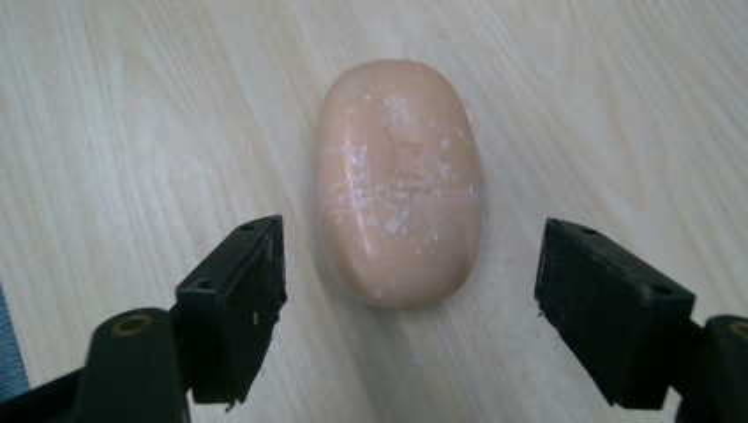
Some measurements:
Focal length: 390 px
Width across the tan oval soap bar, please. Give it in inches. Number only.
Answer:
2.2
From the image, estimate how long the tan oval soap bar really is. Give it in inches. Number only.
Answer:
3.4
